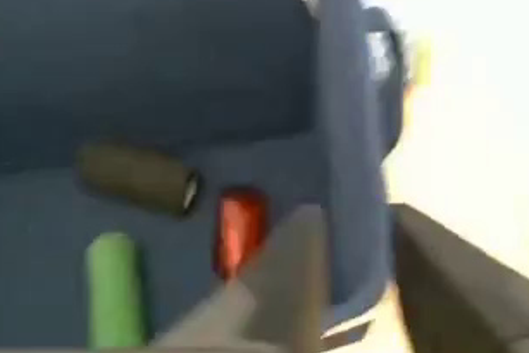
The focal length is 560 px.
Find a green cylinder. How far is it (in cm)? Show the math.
Position in the image: (111, 253)
Opposite edges: (89, 292), (139, 289)
Apparent span = √((139 - 89)² + (292 - 289)²) = 50 px
Physical span ≈ 3.6 cm
Depth = focal length × physical span / apparent span = 560 × 3.6 / 50 = 40.3 cm
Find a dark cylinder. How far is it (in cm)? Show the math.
Position in the image: (138, 176)
Opposite edges: (78, 156), (196, 195)
Apparent span = √((196 - 78)² + (195 - 156)²) = 124 px
Physical span ≈ 10.7 cm
Depth = focal length × physical span / apparent span = 560 × 10.7 / 124 = 48.3 cm
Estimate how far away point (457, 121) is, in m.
0.503
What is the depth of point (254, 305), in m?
0.067
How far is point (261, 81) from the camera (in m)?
0.442
